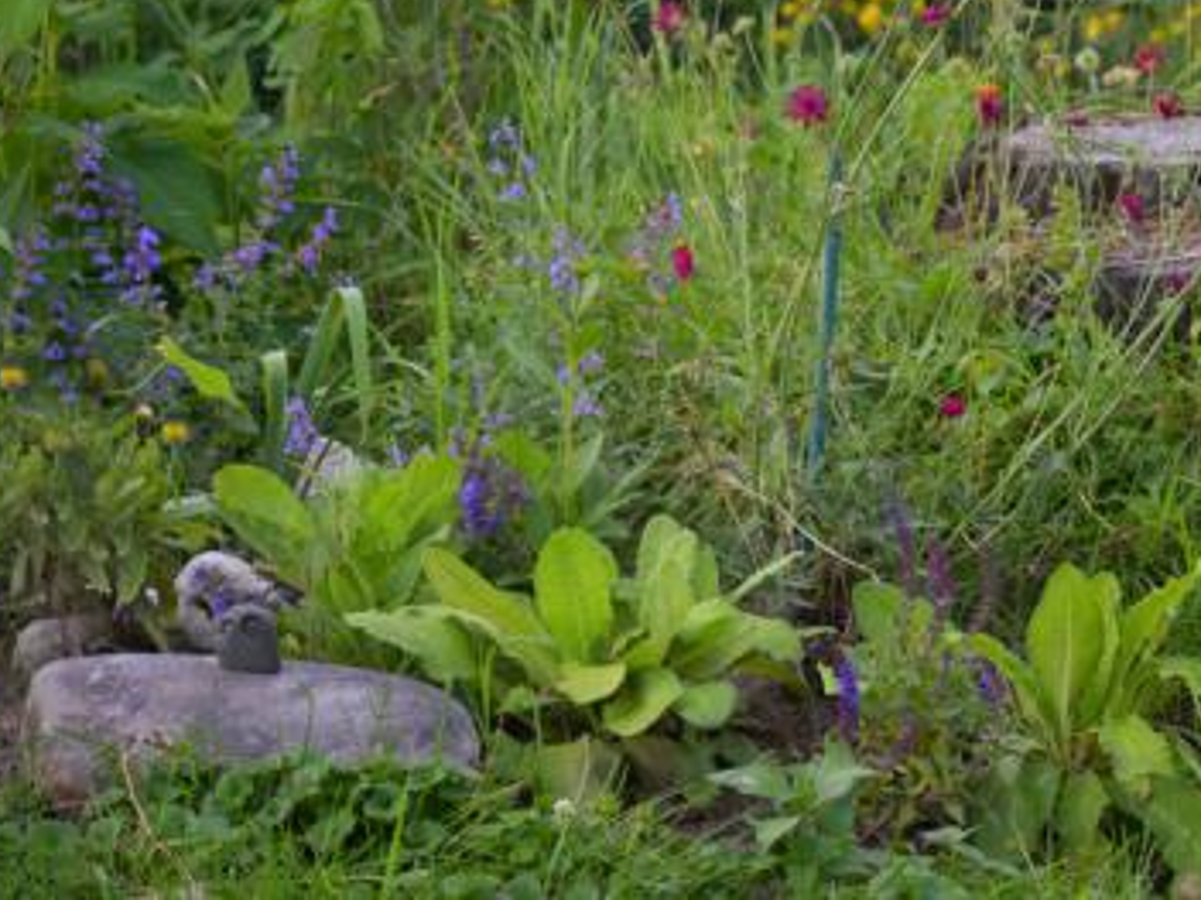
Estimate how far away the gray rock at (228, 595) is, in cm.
338.1
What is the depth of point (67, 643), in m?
3.400
